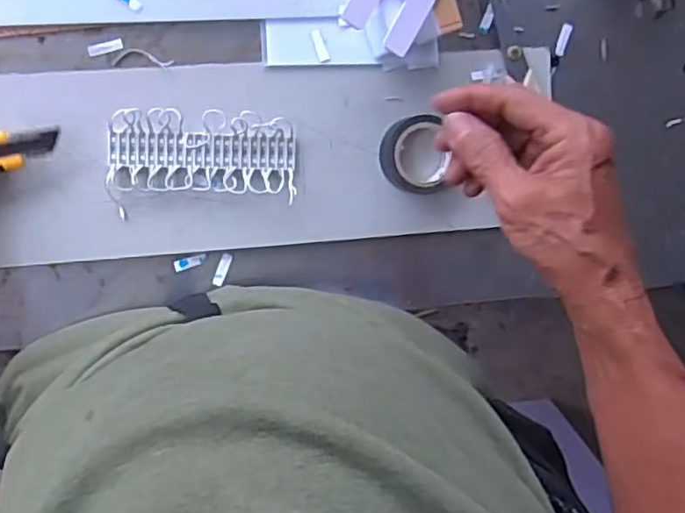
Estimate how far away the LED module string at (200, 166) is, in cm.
48.6
